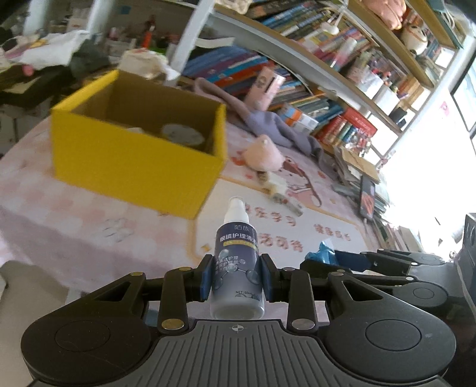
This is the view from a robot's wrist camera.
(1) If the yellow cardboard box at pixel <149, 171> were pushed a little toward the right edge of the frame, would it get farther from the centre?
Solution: no
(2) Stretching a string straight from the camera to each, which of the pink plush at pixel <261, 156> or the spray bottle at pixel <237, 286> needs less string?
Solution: the spray bottle
